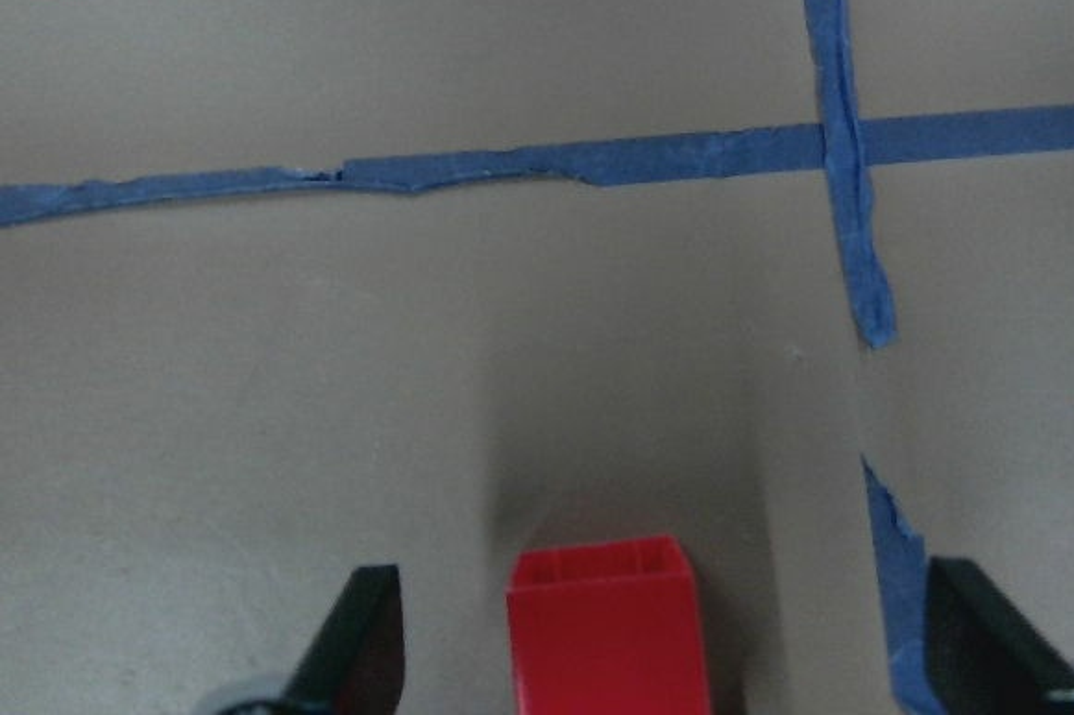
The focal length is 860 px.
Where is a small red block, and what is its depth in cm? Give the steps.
Location: (605, 632)
Endpoints: (512, 645), (699, 623)
Size in the image = √((699 - 512)² + (645 - 623)²) = 188 px
True size ≈ 3.1 cm
Depth = focal length × true size / size in the image = 860 × 3.1 / 188 = 14.2 cm
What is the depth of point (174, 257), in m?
0.178
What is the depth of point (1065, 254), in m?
0.180
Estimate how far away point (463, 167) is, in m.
0.181
